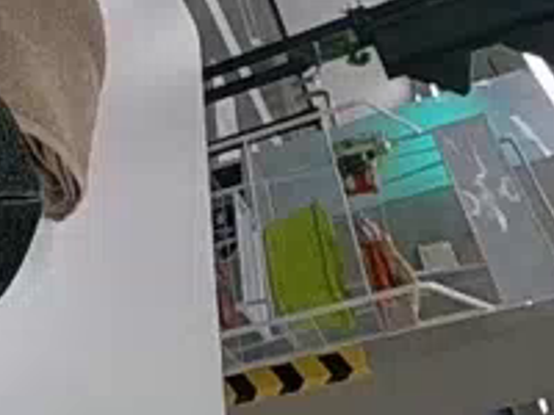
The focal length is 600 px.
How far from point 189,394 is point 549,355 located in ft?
7.274

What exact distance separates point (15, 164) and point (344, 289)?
1.664 meters

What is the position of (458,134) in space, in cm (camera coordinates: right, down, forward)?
(62.7, -25.7, 212.7)

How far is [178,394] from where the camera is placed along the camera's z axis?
520 millimetres

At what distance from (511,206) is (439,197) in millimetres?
674

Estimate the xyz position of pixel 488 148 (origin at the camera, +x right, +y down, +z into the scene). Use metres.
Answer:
(0.712, -0.203, 2.073)

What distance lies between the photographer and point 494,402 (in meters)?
2.703

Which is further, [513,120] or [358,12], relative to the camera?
[513,120]

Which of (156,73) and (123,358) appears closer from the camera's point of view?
(123,358)

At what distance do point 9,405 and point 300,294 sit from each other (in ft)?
4.708

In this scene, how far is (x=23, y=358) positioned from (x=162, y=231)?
271 mm

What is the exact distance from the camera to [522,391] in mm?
2643

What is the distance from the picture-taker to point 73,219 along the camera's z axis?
42.5 cm

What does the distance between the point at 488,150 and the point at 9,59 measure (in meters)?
1.945

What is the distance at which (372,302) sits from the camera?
65.72 inches

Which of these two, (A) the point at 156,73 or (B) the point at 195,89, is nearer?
(A) the point at 156,73

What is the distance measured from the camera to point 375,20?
221.5 centimetres

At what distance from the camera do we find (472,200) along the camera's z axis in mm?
1974

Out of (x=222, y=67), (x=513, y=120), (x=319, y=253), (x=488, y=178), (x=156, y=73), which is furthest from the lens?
(x=513, y=120)

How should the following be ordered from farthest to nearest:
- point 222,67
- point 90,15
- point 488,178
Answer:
1. point 222,67
2. point 488,178
3. point 90,15

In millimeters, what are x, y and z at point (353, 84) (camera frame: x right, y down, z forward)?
(1198, -1977, 9658)

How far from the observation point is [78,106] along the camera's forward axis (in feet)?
1.245

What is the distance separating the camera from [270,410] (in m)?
2.541
